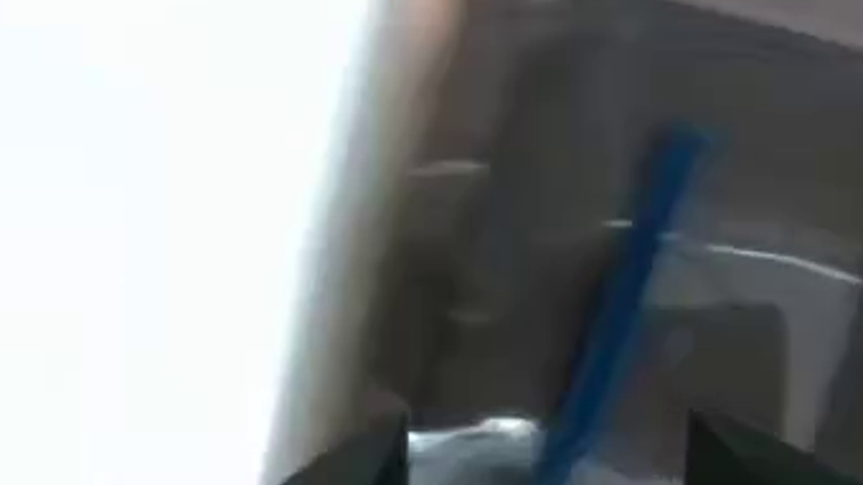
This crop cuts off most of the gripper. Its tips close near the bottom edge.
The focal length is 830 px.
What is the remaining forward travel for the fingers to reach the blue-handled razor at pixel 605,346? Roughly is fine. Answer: roughly 10 centimetres
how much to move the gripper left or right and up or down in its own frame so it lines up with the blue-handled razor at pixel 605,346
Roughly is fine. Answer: right by 2 centimetres; down by 3 centimetres
